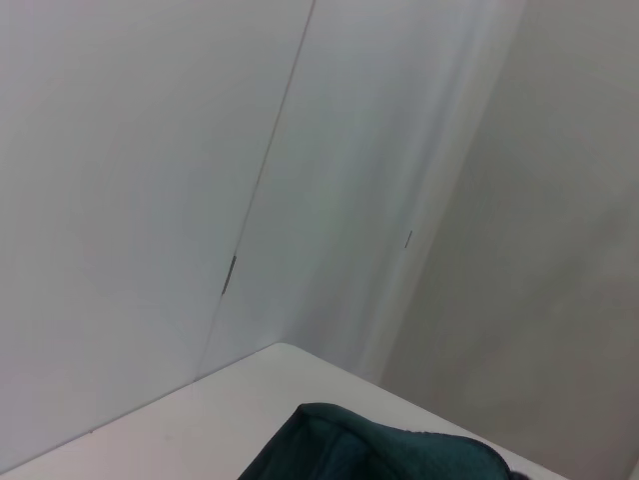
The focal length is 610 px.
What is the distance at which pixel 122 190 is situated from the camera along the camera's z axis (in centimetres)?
42.4

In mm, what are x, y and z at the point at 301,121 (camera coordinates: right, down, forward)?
(-12, -126, 630)

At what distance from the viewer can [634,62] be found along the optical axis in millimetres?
1477

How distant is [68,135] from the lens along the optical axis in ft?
1.190

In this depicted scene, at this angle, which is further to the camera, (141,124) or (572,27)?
(572,27)

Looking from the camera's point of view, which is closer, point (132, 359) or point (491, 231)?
point (132, 359)

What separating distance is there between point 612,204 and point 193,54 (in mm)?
1355

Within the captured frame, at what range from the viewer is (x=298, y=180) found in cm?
68.1

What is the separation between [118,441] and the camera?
1.688 ft

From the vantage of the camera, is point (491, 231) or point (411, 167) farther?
point (491, 231)

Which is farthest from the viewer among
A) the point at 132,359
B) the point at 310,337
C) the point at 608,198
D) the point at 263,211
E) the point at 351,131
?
the point at 608,198

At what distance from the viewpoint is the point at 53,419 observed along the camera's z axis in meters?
0.453

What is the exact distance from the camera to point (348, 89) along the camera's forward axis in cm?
71.1

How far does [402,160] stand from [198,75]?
0.635m

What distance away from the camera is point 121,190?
16.64 inches

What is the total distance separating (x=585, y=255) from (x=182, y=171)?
1.323 metres

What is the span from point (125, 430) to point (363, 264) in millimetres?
607

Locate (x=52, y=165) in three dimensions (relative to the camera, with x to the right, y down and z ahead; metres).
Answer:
(-0.153, -0.046, 0.360)

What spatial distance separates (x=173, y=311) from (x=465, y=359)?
125.4 cm

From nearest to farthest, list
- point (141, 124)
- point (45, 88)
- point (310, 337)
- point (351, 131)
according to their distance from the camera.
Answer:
point (45, 88)
point (141, 124)
point (351, 131)
point (310, 337)

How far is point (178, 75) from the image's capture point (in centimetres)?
43.0

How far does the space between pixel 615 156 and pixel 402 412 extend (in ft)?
3.453

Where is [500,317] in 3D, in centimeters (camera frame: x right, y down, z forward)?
(49.6, 19.6, 161.4)
